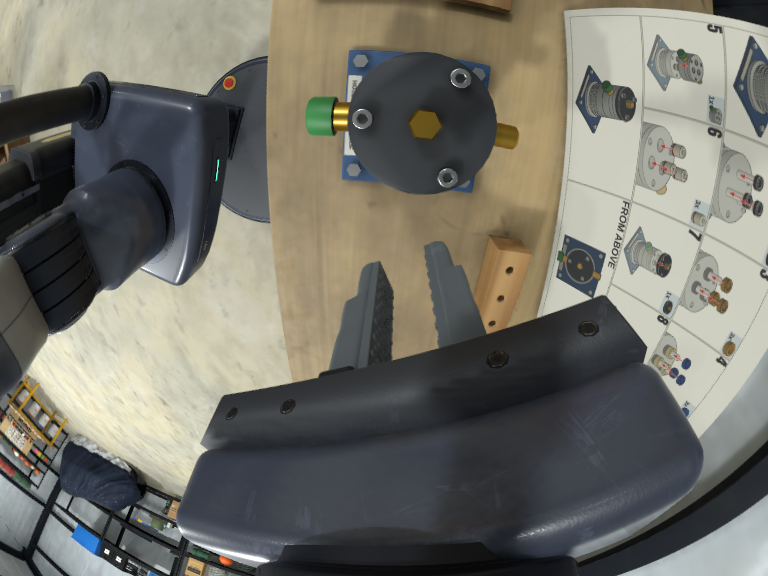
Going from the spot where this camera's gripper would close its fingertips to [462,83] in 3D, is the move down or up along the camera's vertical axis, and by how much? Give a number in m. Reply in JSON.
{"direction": "up", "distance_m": 0.116}

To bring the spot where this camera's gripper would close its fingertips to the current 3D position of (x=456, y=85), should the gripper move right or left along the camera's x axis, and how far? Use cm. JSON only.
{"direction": "right", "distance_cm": 3.2}

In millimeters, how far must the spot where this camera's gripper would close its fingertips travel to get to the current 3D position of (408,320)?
295

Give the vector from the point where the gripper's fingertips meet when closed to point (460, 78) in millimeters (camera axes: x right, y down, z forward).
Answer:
(36, -122, 4)

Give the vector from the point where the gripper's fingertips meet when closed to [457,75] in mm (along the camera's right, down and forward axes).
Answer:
(34, -124, 3)

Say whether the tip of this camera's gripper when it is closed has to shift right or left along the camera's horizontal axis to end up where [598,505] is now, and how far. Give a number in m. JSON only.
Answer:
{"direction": "right", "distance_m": 0.017}

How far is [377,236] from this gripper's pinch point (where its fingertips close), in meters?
0.229

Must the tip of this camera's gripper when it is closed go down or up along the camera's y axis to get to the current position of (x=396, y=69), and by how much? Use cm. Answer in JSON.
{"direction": "up", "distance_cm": 12.9}

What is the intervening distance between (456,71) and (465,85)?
1.1 centimetres

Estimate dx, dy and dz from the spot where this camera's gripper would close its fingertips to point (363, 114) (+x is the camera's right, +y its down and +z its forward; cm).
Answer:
(-2.5, -10.1, 2.0)

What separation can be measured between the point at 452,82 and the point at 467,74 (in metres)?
0.011

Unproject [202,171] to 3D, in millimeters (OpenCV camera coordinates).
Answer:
(-223, -143, 314)

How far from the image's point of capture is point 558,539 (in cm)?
2.7

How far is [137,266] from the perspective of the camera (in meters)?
0.307

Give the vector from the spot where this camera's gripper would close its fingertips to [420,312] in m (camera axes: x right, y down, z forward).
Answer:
(0.040, 0.044, 0.280)

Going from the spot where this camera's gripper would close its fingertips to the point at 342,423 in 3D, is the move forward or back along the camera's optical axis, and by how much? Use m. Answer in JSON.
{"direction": "back", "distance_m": 0.095}

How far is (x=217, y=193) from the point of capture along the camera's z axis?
37.1cm

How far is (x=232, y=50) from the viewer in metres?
0.869

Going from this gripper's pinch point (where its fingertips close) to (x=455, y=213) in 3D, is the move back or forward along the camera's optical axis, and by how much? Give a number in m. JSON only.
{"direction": "forward", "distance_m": 0.199}
